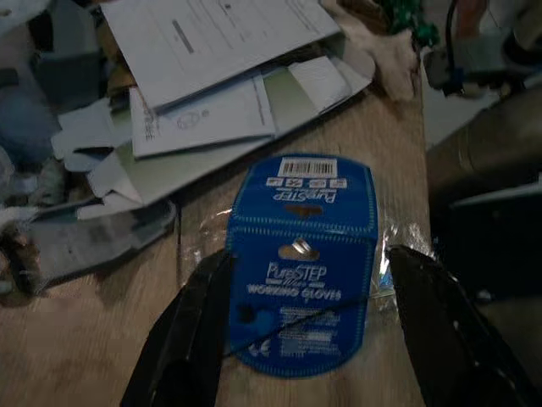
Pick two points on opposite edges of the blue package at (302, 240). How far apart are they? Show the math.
Actual size ≈ 12.7 cm
Opposite edges: (302, 154), (302, 376)
Size in the image = 376 - 154 = 222 px
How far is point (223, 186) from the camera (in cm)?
22.2
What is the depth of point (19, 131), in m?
0.223
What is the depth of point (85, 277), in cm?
21.1
